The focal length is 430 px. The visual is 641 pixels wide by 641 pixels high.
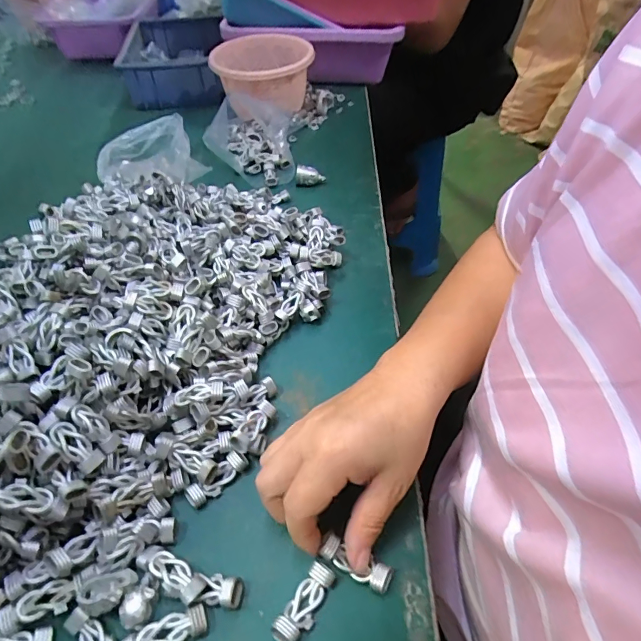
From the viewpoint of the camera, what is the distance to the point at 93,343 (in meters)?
0.31

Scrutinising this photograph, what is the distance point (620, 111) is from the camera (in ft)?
0.65

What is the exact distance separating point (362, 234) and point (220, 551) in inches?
13.34

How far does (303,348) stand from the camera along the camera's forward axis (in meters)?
0.38

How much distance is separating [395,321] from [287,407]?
0.426ft

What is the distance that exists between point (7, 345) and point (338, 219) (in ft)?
1.12

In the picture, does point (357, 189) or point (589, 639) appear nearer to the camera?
point (589, 639)

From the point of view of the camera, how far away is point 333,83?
68.1cm

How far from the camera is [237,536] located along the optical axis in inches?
11.11

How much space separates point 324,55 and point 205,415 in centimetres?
56.6

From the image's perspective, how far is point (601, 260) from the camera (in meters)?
0.20

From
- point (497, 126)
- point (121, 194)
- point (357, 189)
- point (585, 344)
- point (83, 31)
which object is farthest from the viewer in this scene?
point (497, 126)

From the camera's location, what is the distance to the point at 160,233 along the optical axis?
40.0 centimetres

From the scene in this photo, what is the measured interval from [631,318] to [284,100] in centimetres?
54.9

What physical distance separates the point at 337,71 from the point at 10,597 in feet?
2.34

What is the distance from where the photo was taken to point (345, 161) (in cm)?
58.8

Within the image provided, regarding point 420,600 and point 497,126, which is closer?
point 420,600

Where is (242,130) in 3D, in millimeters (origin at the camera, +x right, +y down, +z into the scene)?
(-107, -260, 591)

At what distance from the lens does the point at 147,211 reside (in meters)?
0.42

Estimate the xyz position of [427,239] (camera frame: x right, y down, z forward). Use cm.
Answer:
(34.6, -26.0, 139.3)

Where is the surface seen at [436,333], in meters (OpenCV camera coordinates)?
(0.082, 0.009, 0.304)

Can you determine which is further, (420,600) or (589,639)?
(420,600)

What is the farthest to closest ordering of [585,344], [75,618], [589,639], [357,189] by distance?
[357,189] → [75,618] → [585,344] → [589,639]
